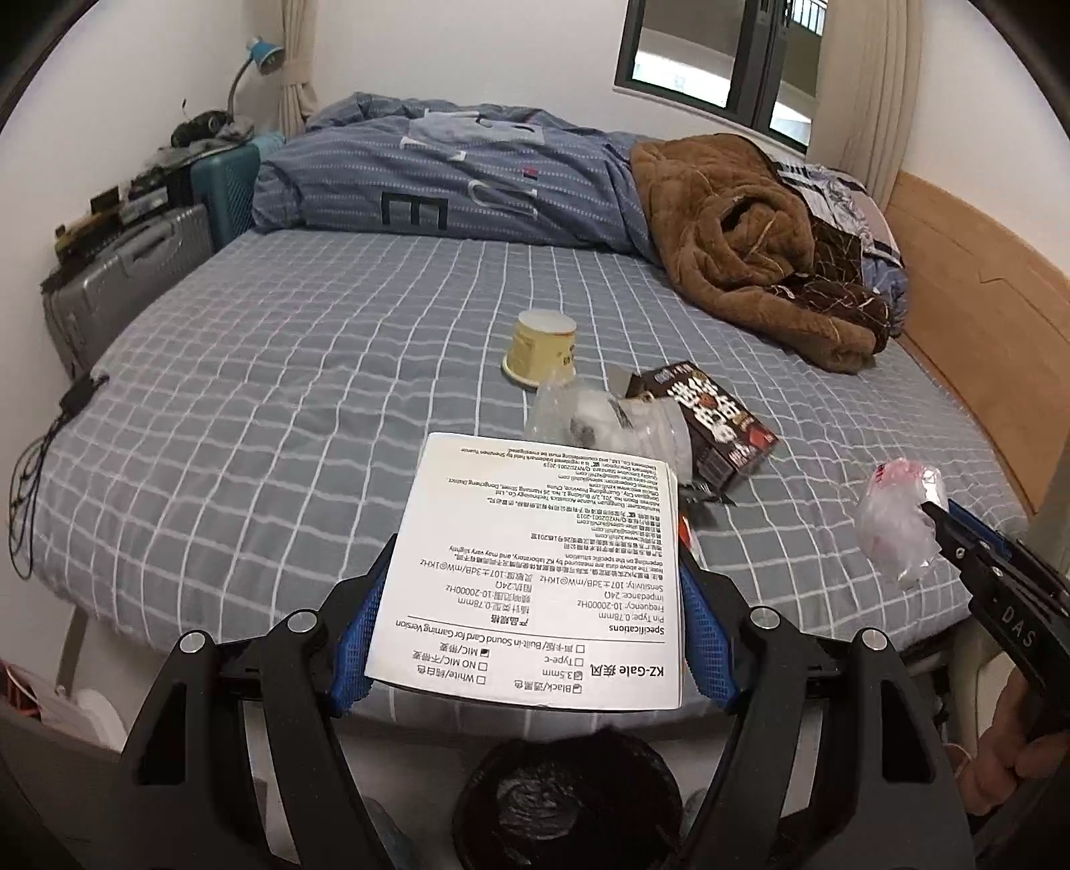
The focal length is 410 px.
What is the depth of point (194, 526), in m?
0.26
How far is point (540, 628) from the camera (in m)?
0.08
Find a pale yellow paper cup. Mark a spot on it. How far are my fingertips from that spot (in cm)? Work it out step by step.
Where the fingertips would meet: pixel (531, 547), depth ≈ 13.1 cm
Pale yellow paper cup: pixel (544, 336), depth ≈ 42.3 cm
Ahead = object depth − fingertip depth = 42.3 − 13.1 = 29.2 cm
Right of the fingertips ≈ 1.3 cm
Down from the fingertips ≈ -14.3 cm
Total distance = √(ahead² + right² + down²) = √(29.2² + 1.3² + (-14.3)²) = 32.5 cm
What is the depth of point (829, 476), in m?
0.43
